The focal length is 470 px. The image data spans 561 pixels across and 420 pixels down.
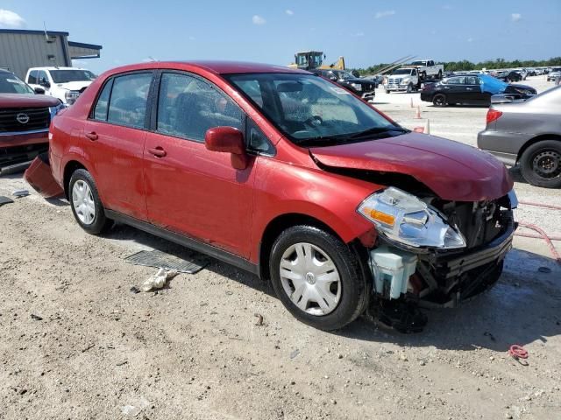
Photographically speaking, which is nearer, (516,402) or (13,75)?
(516,402)

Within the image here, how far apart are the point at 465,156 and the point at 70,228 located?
172 inches

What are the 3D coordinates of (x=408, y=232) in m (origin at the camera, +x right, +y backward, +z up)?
(0.75, -2.73, -0.13)

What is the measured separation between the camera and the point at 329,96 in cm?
408

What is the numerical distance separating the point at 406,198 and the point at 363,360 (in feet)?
3.44

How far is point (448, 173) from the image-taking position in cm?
294

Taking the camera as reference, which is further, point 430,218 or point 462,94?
point 462,94

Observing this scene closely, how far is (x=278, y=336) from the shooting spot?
3.21 metres

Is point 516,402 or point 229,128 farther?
point 229,128

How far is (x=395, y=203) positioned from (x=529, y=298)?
1679 mm

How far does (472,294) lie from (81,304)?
2.91 metres

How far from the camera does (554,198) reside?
250 inches

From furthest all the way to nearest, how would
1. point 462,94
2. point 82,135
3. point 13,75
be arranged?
1. point 462,94
2. point 13,75
3. point 82,135

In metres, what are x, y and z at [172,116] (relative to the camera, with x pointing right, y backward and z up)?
(-0.90, -3.91, 0.78)

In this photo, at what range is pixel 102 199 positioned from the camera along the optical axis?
475 centimetres

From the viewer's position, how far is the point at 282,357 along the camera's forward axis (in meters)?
2.97

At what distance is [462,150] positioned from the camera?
11.3 ft

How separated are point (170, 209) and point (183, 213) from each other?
18 centimetres

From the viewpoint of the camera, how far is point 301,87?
3969 mm

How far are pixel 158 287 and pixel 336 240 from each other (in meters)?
1.74

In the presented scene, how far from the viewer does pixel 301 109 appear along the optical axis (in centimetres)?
369

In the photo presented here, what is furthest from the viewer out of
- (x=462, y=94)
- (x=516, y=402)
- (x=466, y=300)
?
(x=462, y=94)

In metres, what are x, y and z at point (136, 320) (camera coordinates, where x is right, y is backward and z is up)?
(-1.06, -3.44, -0.81)
